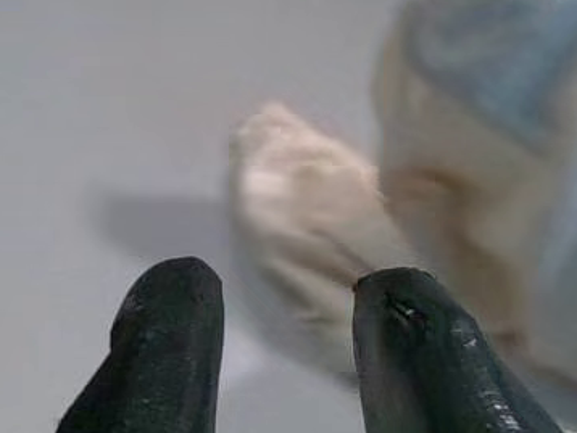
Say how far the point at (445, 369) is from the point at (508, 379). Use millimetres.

7 millimetres

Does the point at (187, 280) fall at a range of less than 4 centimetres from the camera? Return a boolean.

False

